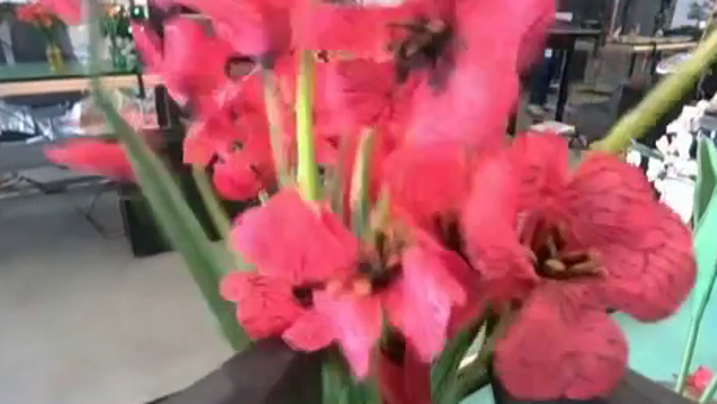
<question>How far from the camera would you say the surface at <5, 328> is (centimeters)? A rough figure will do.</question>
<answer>201 cm</answer>
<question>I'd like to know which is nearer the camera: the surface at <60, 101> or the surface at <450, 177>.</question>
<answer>the surface at <450, 177></answer>
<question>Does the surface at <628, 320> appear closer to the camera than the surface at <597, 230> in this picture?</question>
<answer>no</answer>
